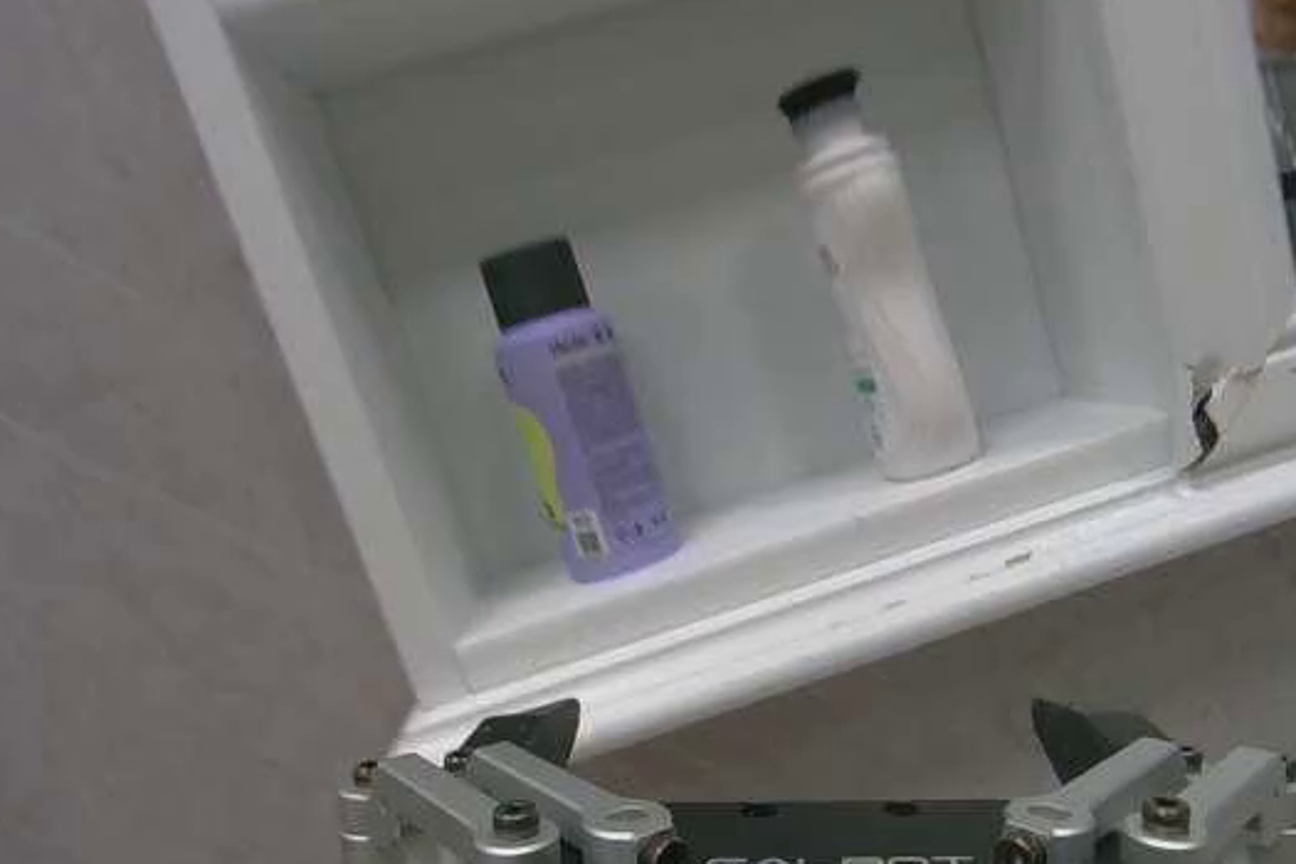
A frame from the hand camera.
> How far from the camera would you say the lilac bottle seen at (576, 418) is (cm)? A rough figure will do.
33 cm from the camera.
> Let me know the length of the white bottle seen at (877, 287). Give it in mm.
I'd guess 146 mm.
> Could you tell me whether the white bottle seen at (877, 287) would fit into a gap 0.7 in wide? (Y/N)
N.
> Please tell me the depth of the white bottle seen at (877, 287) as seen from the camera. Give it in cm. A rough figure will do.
Depth: 35 cm.
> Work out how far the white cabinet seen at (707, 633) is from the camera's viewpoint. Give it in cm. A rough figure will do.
Somewhere near 32 cm.
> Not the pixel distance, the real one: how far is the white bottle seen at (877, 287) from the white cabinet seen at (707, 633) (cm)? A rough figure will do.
Roughly 14 cm.
